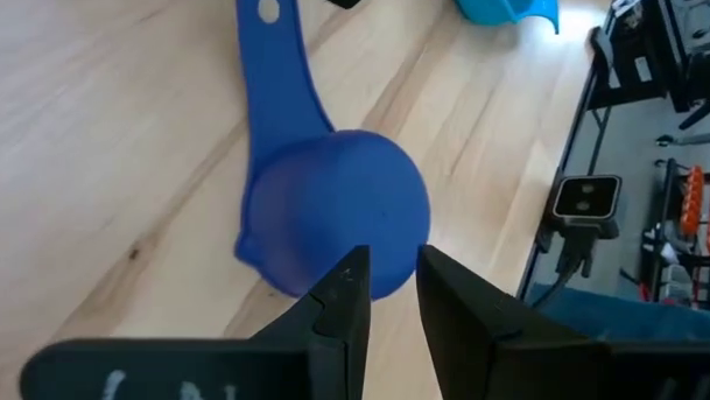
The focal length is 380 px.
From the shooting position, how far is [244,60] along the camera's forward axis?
16.0cm

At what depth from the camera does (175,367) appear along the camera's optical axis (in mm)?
35

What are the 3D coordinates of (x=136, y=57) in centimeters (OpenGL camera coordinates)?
(-7.9, 5.1, -13.6)

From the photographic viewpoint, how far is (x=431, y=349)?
0.09 metres

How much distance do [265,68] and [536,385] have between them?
0.514ft

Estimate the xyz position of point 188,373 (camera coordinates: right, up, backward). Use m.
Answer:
(-0.016, -0.016, -0.035)

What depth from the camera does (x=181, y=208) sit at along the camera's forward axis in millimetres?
142

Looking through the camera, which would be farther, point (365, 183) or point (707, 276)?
point (707, 276)

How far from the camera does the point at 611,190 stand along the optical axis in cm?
29.5

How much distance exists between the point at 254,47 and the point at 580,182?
11.19 inches

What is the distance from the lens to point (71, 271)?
120mm

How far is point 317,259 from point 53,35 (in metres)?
0.11

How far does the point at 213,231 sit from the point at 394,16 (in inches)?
6.37

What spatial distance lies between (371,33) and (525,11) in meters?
0.12

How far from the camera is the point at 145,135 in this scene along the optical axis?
13.6cm

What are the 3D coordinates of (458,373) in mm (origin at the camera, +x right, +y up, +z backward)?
(20, -34, -73)

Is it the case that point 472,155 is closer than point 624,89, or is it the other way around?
point 472,155

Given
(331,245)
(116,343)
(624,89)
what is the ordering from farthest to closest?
(624,89) → (331,245) → (116,343)

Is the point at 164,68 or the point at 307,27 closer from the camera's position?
the point at 164,68

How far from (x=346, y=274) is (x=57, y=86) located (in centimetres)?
11.3

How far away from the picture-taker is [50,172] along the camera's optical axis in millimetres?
118

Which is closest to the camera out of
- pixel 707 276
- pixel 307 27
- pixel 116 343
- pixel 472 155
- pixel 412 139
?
pixel 116 343

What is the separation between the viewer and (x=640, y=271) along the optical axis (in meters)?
2.55
